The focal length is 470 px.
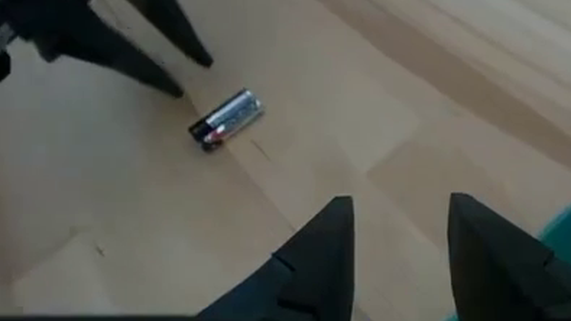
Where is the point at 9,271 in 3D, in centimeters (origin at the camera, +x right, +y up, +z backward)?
(-15.3, -6.1, -29.0)

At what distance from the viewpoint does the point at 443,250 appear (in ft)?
0.72

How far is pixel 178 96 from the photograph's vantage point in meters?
0.29

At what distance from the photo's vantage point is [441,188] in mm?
234

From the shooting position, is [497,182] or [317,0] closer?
[497,182]

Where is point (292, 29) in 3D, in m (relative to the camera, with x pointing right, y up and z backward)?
(0.006, 0.090, -0.320)

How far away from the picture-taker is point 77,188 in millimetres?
306

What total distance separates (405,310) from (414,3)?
196 mm

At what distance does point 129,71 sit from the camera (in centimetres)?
27.7

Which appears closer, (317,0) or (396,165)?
(396,165)

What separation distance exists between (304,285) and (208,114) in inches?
9.23

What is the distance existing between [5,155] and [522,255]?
34.8 cm

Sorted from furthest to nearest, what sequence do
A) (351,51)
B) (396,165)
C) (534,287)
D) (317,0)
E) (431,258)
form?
(317,0) > (351,51) > (396,165) > (431,258) > (534,287)

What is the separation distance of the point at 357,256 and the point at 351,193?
0.113ft

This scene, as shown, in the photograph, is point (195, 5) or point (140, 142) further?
point (195, 5)

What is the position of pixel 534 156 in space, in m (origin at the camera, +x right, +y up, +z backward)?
(0.127, 0.001, -0.227)

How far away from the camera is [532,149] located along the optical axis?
0.23m

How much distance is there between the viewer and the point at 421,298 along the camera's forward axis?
213 mm

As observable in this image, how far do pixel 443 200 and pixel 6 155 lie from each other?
284 mm

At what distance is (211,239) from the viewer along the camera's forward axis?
0.26 m

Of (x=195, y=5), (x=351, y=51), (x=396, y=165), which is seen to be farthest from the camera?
(x=195, y=5)

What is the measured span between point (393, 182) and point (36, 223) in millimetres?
211

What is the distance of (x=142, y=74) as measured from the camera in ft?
0.91
